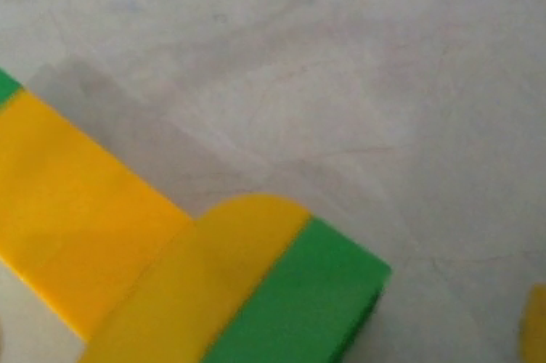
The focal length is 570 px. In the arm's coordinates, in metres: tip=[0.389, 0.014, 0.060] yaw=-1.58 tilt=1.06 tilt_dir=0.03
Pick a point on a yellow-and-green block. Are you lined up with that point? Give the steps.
Yellow-and-green block: at (154, 264)
Where the gripper would land, going straight down: (262, 341)
Offset right in the image: about -0.021 m
Offset up in the image: about 0.015 m
Image right, in the arm's axes = (cos(yaw), sin(yaw)) = (cos(-1.58), sin(-1.58)) = (-0.009, -1.000)
Image up, in the arm's axes = (-sin(yaw), cos(yaw)) = (1.000, -0.009)
Move = offset right * image right + offset up * image up = -0.021 * (-0.009, -1.000) + 0.015 * (1.000, -0.009) = (0.015, 0.021) m
Goal = tip + move = (0.389, 0.014) + (0.015, 0.021) = (0.404, 0.035) m
Length of the move = sqrt(0.015^2 + 0.021^2) = 0.026 m
Lined up (within 0.02 m)? 0.026 >= 0.02, so no
